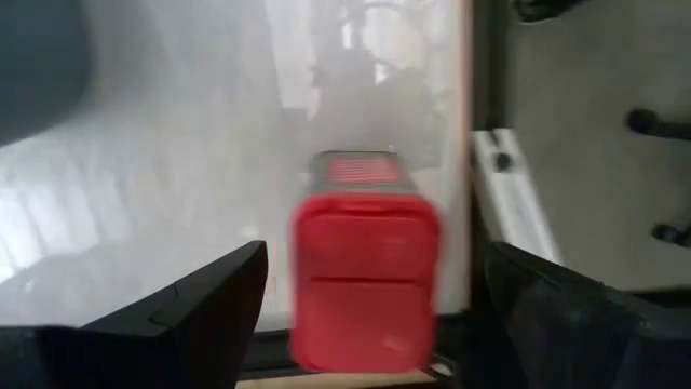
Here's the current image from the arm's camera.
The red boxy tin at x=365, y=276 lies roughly 10 millimeters from the fingertips.
